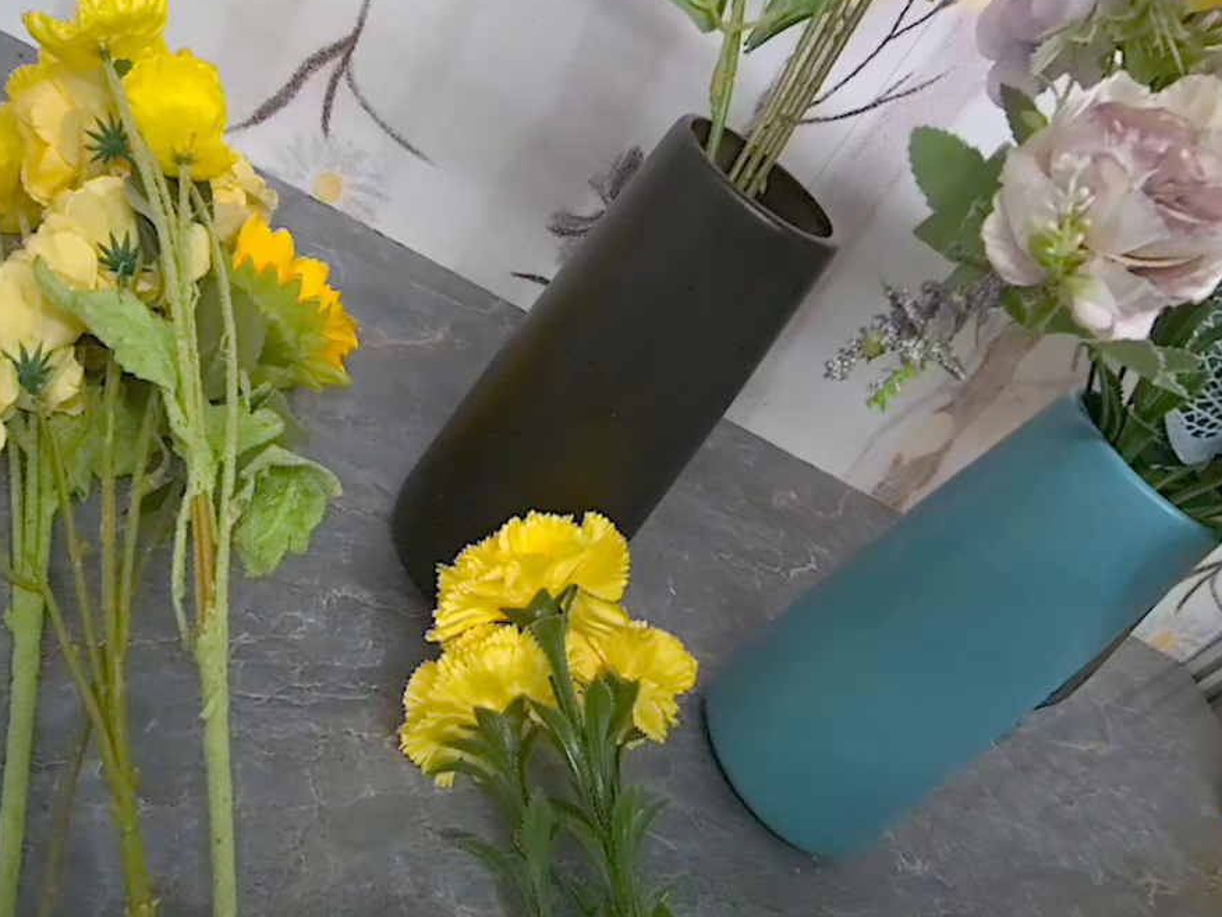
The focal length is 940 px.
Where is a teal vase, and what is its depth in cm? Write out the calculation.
Position in the image: (1001, 586)
Endpoints: (740, 797), (1139, 476)
Apparent size = √((1139 - 740)² + (797 - 476)²) = 512 px
True size ≈ 19.8 cm
Distance from the camera = focal length × true size / apparent size = 940 × 19.8 / 512 = 36.4 cm
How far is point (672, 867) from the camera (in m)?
0.383
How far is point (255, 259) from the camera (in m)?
0.408
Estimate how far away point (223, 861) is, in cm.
26.3
